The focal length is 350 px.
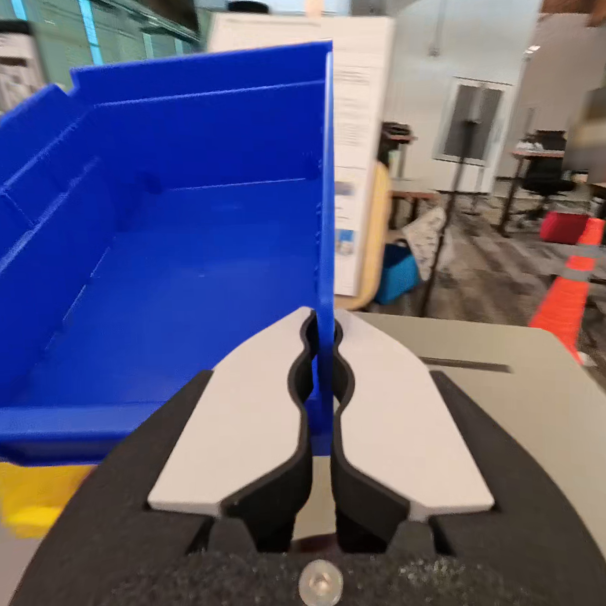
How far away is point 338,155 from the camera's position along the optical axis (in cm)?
56.4

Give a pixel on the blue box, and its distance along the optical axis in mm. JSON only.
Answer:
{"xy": [158, 282], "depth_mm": 274}

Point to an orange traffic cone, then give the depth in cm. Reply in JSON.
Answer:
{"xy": [570, 282], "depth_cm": 166.8}

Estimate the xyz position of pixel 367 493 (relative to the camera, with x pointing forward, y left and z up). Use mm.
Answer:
(64, -13, -37)

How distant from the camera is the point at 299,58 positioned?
29.4cm

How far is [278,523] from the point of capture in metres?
0.069

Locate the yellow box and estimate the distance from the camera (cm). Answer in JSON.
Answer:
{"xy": [33, 498], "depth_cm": 31.7}

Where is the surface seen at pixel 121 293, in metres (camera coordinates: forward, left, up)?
(0.271, 0.131, 0.004)

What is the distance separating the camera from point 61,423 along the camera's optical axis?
13.7 cm

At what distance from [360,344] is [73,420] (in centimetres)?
11.4

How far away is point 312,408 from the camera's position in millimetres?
130

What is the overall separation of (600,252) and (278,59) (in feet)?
14.644

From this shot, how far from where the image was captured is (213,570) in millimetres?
48

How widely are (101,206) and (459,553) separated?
33.7cm

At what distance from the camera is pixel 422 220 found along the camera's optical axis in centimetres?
232.0

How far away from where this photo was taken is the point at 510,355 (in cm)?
61.9
